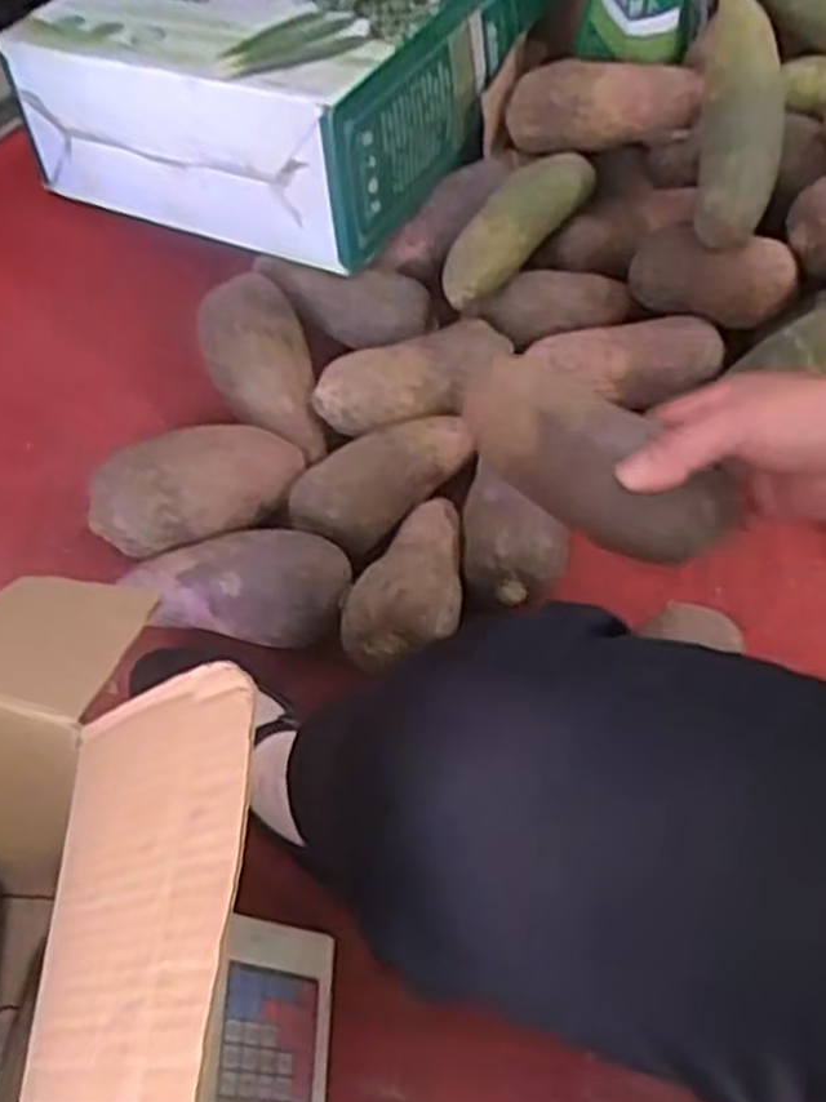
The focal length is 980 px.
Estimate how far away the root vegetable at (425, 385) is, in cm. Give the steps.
Edges: (313, 408), (513, 349)
Physical size ≈ 16.4 cm
Size in the image = sqrt((513 - 313)^2 + (408 - 349)^2) = 209 px
Distance from the camera = focal length * physical size / size in the image = 980 * 16.4 / 209 = 76.9 cm
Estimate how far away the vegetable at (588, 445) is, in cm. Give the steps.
Edges: (468, 392), (721, 540)
Physical size ≈ 14.7 cm
Size in the image = sqrt((721 - 468)^2 + (540 - 392)^2) = 293 px
Distance from the camera = focal length * physical size / size in the image = 980 * 14.7 / 293 = 49.2 cm
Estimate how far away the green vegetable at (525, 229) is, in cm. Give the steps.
Edges: (583, 156), (445, 296)
Physical size ≈ 16.0 cm
Size in the image = sqrt((583 - 445)^2 + (296 - 156)^2) = 197 px
Distance from the camera = focal length * physical size / size in the image = 980 * 16.0 / 197 = 79.6 cm
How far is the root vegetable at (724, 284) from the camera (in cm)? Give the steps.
Edges: (629, 266), (796, 291)
Physical size ≈ 13.4 cm
Size in the image = sqrt((796 - 629)^2 + (291 - 266)^2) = 169 px
Distance from the camera = focal length * physical size / size in the image = 980 * 13.4 / 169 = 77.7 cm
